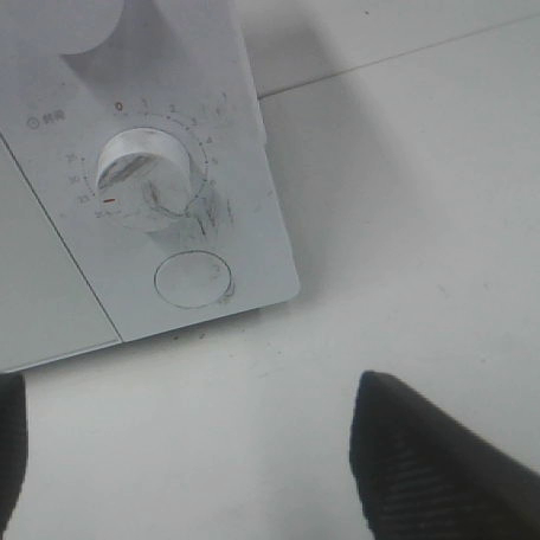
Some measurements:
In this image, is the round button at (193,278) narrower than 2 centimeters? No.
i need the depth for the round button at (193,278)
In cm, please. 27.0 centimeters.
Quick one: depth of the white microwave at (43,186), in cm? 23.7 centimeters.
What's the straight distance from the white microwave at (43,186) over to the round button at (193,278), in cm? 7.9 centimeters.
